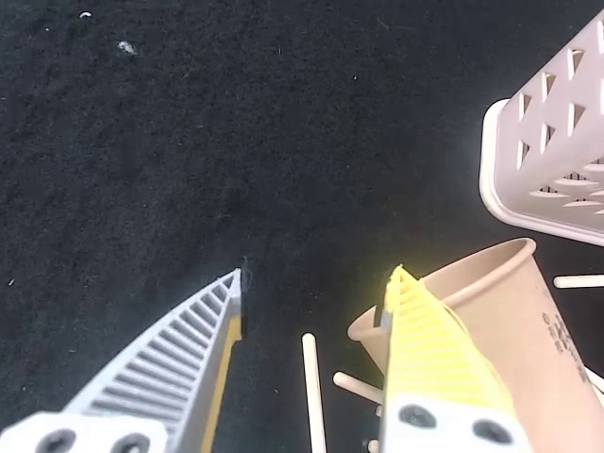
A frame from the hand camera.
Comparing how far the spot at pixel [373, 93] and the spot at pixel [579, 105] are from the camera, the nearer is the spot at pixel [579, 105].
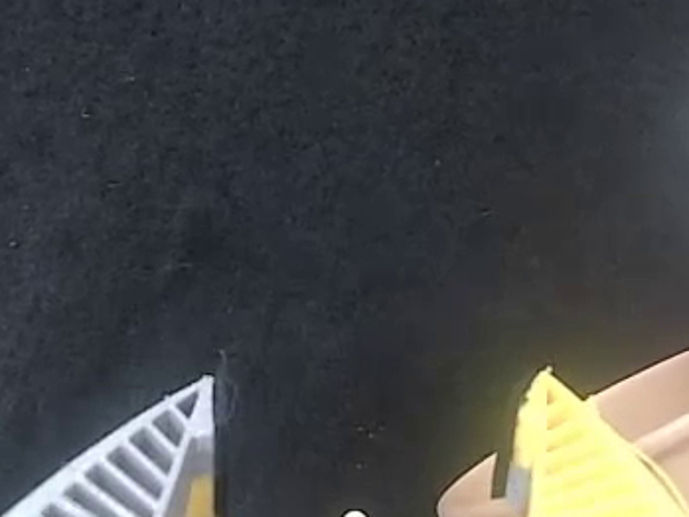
Comparing how far the spot at pixel [176, 425] and the spot at pixel [235, 28] are from the camera, the nearer is the spot at pixel [176, 425].
